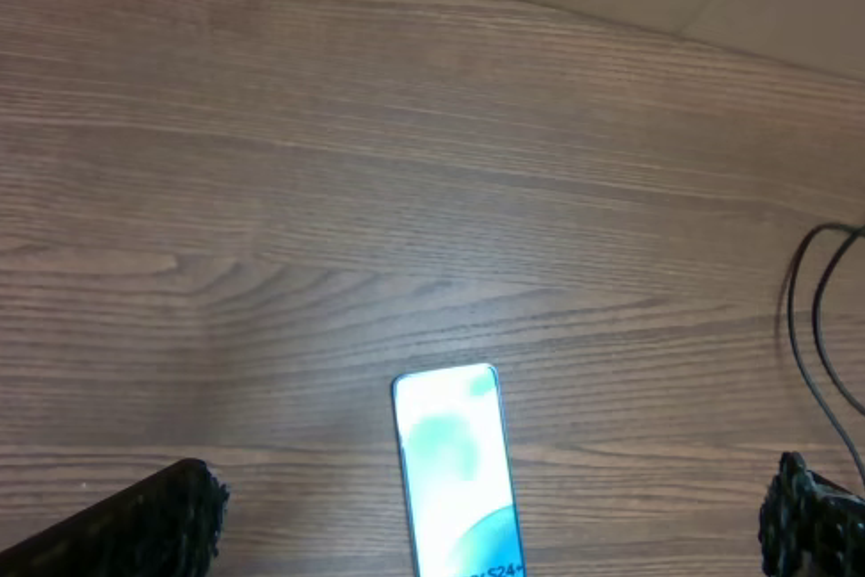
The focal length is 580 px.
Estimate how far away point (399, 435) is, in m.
0.40
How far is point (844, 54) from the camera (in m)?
0.57
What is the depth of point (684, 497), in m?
0.46
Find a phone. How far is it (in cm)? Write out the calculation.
Position in the image: (449, 398)
Endpoints: (406, 493), (510, 478)
Apparent span = √((510 - 406)² + (493 - 478)²) = 105 px
Actual span ≈ 7.4 cm
Depth = focal length × actual span / apparent span = 580 × 7.4 / 105 = 40.9 cm
